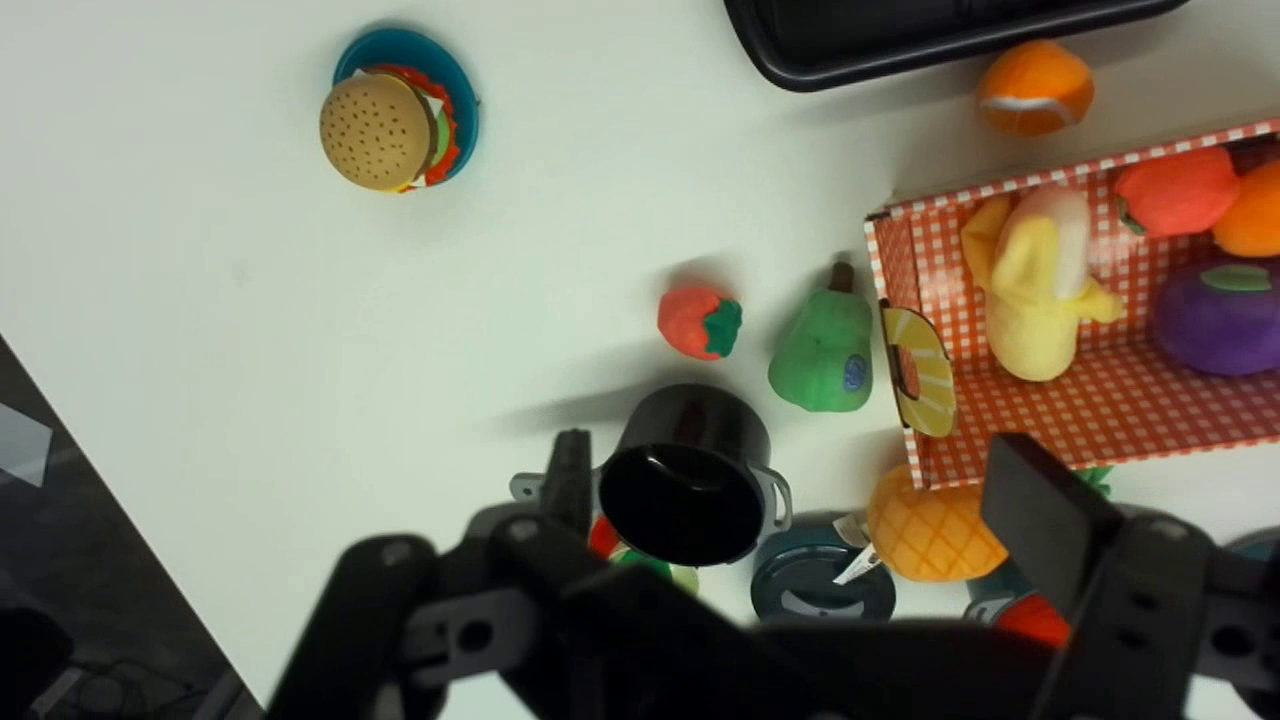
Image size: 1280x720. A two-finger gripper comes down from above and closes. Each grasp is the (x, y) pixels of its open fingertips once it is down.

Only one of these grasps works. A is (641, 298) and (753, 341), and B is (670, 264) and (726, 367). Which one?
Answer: A

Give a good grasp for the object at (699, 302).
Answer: [[646, 329], [759, 304]]

